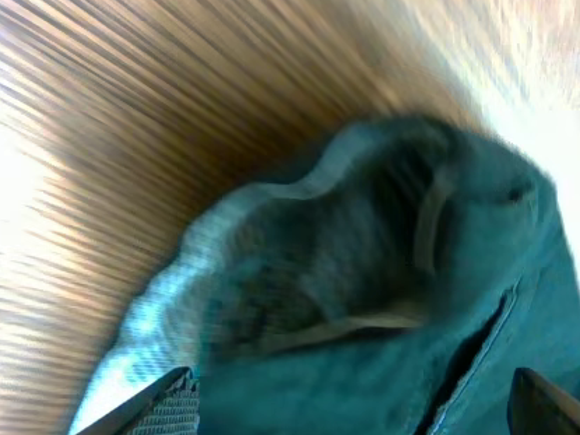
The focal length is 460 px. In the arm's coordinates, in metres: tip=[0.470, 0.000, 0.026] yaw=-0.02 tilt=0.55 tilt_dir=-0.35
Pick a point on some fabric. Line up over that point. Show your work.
Fabric: at (364, 290)
Going straight down, the gripper lands at: (298, 305)
Error right in the picture: about 0.018 m
Error up in the picture: about -0.001 m
Picture right, in the arm's axes = (cos(yaw), sin(yaw)) = (cos(-0.02), sin(-0.02)) = (1.000, -0.020)
Picture up, in the arm's axes = (-sin(yaw), cos(yaw)) = (0.020, 1.000)
Move = error right * picture right + error up * picture up = 0.018 * (1.000, -0.020) + (-0.001) * (0.020, 1.000) = (0.018, -0.001) m
Goal = tip + move = (0.470, 0.000) + (0.018, -0.001) = (0.488, -0.001) m
Length of the move = sqrt(0.018^2 + (-0.001)^2) = 0.018 m
Lined up to begin with (within 0.02 m)? 0.018 < 0.02, so yes
